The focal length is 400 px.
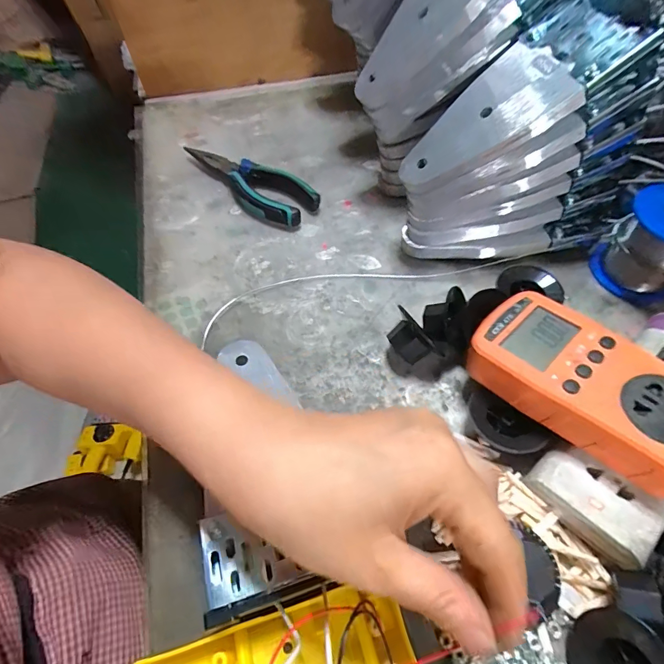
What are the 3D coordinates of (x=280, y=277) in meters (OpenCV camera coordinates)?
(-0.044, -0.046, 0.340)

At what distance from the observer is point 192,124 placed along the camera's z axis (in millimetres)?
458

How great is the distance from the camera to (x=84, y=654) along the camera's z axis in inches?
10.68

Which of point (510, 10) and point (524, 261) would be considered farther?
point (524, 261)

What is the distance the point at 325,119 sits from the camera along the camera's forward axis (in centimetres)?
47.3

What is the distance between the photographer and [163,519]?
241 mm

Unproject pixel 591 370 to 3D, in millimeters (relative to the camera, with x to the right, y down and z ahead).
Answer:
(145, 22, 226)

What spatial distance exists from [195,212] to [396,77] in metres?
0.211

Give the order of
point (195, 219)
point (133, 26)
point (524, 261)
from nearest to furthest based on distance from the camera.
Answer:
1. point (524, 261)
2. point (195, 219)
3. point (133, 26)

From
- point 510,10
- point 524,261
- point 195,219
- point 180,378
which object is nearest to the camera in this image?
point 180,378

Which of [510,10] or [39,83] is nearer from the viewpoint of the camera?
[510,10]

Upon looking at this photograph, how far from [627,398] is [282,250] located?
0.270m

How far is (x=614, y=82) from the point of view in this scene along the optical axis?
249 millimetres

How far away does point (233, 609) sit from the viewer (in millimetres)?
181

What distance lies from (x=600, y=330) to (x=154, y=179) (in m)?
0.414

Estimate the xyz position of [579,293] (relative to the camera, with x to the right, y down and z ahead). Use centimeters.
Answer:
(20.4, -3.2, 33.3)

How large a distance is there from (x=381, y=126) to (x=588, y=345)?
23.2 cm

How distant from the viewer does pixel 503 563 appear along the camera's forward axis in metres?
0.142

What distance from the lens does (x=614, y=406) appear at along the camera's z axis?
213mm

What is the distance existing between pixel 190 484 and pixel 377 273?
21.4 centimetres

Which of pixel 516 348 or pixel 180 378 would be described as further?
pixel 516 348

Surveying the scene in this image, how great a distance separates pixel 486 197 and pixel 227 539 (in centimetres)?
28.2

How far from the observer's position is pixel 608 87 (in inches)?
9.84
